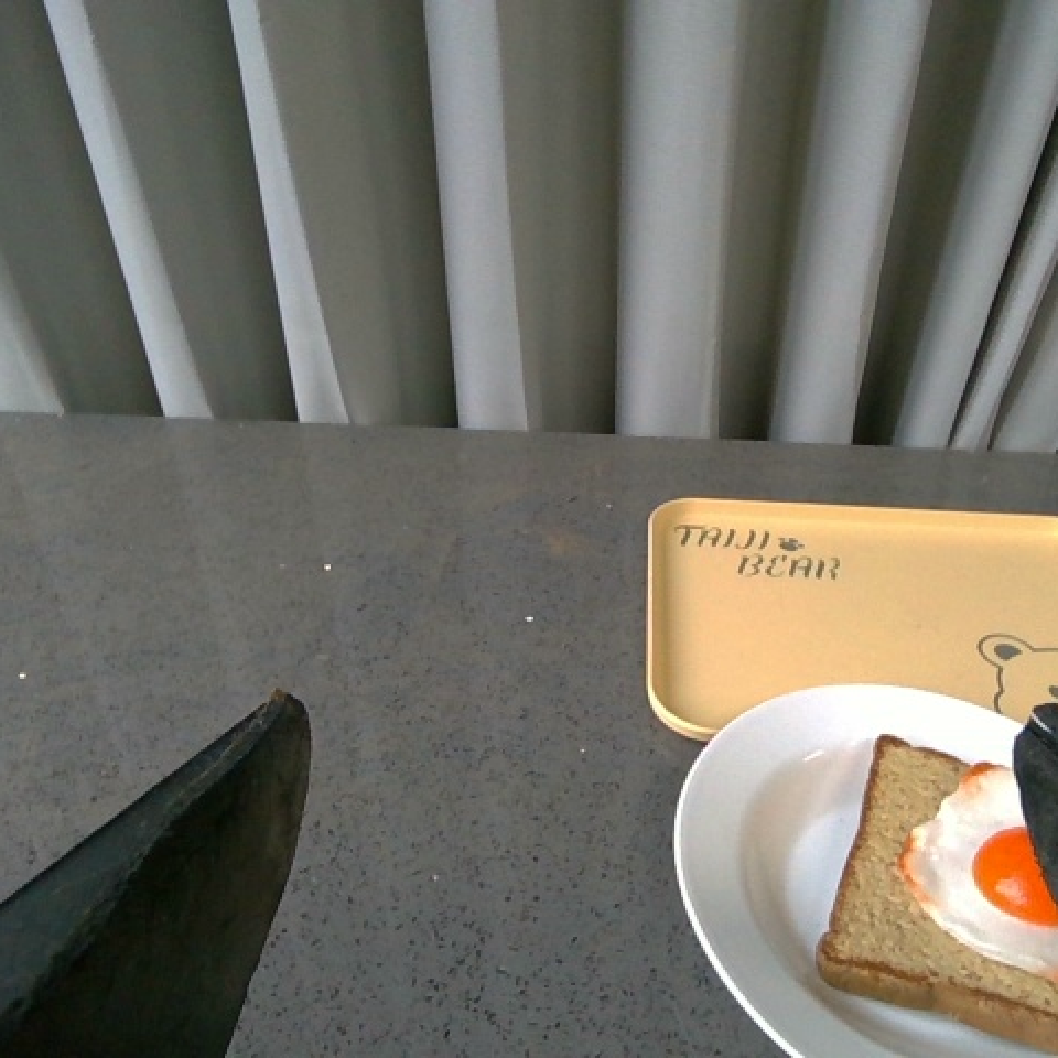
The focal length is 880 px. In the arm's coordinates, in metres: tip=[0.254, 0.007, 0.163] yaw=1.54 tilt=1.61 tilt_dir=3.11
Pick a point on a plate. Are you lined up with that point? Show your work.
Plate: at (754, 851)
Going straight down, the gripper lands: below the image
Gap right in the image ≈ 0.072 m
Gap up in the image ≈ 0.181 m
Image right, in the arm's axes = (cos(yaw), sin(yaw)) = (cos(1.54), sin(1.54)) = (0.031, 1.000)
Image up, in the arm's axes = (-sin(yaw), cos(yaw)) = (-1.000, 0.031)
Move = gap right × image right + gap up × image up = 0.072 × (0.031, 1.000) + 0.181 × (-1.000, 0.031) = (-0.179, 0.078) m
New position = tip + move = (0.254, 0.007) + (-0.179, 0.078) = (0.075, 0.085) m
Length of the move = √((-0.179)² + 0.078²) = 0.195 m
Lined up (within 0.02 m)? 0.195 ≥ 0.02, so no
